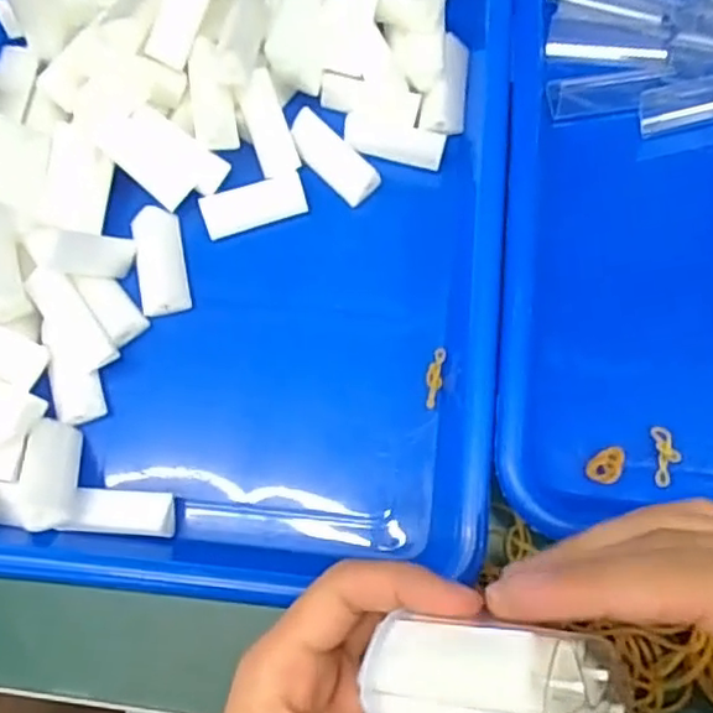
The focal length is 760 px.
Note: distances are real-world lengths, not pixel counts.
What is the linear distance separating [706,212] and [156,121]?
0.247m

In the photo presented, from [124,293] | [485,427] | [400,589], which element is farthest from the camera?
[124,293]

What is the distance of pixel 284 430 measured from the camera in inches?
12.98

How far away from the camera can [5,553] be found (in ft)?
0.964

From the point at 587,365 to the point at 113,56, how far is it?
238 mm

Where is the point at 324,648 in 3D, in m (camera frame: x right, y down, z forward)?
(-0.009, 0.088, 0.229)

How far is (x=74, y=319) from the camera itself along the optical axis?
1.044 feet

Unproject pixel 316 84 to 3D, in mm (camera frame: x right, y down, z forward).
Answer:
(-18, -123, 346)

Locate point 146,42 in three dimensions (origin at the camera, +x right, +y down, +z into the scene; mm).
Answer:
(-89, -134, 325)

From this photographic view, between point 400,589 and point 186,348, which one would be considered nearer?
point 400,589

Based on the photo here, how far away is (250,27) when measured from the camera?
0.321m

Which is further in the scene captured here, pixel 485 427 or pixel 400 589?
pixel 485 427

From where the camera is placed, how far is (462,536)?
28.3 cm

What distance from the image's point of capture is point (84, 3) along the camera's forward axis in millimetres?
338

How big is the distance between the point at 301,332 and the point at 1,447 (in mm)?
130

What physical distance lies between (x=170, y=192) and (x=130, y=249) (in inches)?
1.21

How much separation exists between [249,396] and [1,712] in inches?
17.26

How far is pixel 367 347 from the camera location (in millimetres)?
339

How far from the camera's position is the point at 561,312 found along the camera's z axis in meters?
0.314

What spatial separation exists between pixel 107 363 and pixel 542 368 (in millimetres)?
180

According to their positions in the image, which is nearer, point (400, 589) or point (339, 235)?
point (400, 589)

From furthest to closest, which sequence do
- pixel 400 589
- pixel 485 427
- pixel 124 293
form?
1. pixel 124 293
2. pixel 485 427
3. pixel 400 589

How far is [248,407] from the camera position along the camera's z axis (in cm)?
33.1
